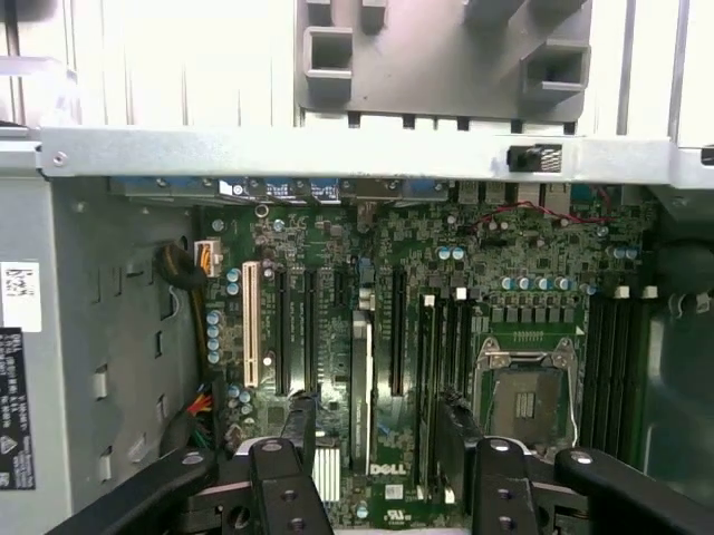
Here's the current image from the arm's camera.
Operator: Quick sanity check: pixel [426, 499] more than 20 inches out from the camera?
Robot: no
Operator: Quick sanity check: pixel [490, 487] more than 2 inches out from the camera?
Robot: yes
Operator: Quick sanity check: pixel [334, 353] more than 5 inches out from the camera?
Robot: yes
